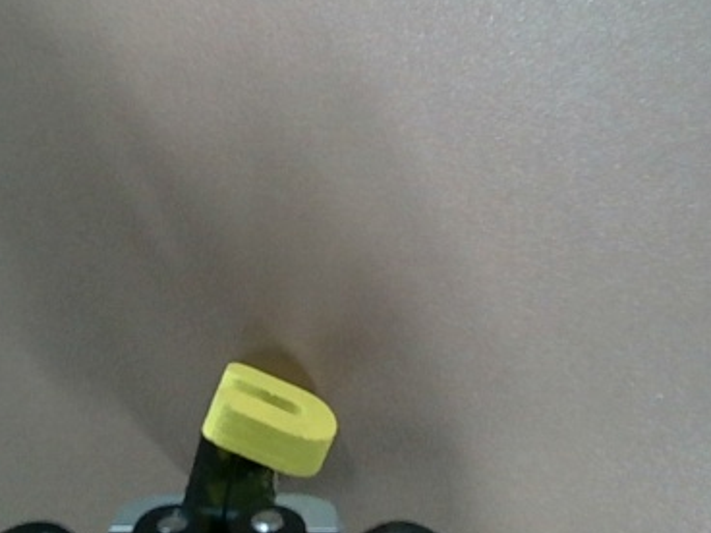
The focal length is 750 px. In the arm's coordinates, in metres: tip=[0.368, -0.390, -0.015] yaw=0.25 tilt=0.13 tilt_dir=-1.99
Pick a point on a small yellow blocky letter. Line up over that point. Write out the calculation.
Small yellow blocky letter: pixel (263, 420)
Where the gripper would land: (237, 465)
Gap right in the picture ≈ 0.010 m
Gap up in the picture ≈ 0.025 m
Picture right, in the arm's axes = (cos(yaw), sin(yaw)) = (cos(0.25), sin(0.25)) = (0.969, 0.247)
Picture up, in the arm's axes = (-sin(yaw), cos(yaw)) = (-0.247, 0.969)
Move = gap right × picture right + gap up × picture up = 0.010 × (0.969, 0.247) + 0.025 × (-0.247, 0.969) = (0.004, 0.027) m
New position = tip + move = (0.368, -0.390) + (0.004, 0.027) = (0.372, -0.363) m
Length of the move = √(0.004² + 0.027²) = 0.027 m
Lined up already (within 0.02 m)? 0.027 ≥ 0.02, so no
